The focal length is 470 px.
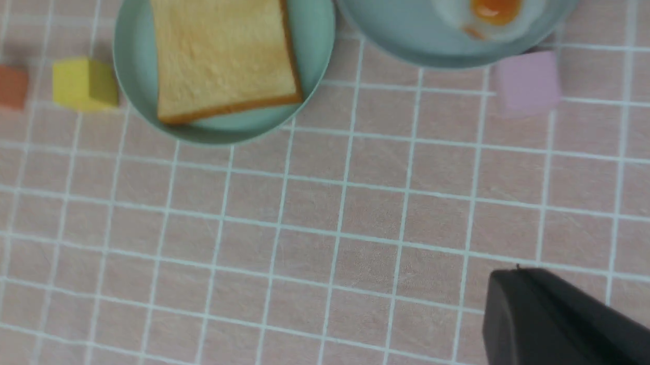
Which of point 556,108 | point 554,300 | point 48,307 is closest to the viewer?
point 554,300

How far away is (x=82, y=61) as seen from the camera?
15.05 inches

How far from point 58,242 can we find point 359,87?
288 millimetres

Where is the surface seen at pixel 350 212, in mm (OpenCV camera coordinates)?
(19, 23, 362)

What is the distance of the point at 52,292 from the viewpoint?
40.6 cm

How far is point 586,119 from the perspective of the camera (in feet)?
1.10

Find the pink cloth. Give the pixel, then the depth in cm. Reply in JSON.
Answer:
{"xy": [301, 229], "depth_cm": 36.8}

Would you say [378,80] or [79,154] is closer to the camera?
[378,80]

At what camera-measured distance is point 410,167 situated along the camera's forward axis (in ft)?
1.17

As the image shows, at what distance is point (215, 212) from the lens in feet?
1.26

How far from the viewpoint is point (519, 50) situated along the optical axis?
339mm

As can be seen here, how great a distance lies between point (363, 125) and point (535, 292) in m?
0.28

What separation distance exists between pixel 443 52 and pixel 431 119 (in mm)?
52

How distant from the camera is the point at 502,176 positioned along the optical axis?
0.34m

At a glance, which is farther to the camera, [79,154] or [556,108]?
[79,154]

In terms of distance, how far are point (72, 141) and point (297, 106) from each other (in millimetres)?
205

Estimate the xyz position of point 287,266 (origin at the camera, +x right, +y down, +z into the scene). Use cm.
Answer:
(-2.9, 6.6, 36.7)

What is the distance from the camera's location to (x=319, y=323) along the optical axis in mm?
358
